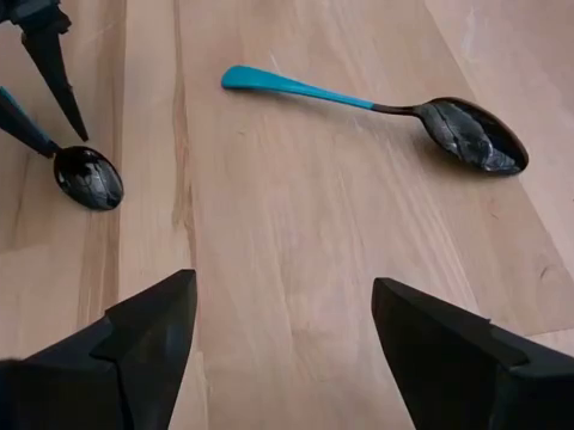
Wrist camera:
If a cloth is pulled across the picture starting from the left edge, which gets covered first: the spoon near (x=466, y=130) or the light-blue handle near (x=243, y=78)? the light-blue handle
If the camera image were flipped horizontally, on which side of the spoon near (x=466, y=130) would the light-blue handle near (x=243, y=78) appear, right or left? right
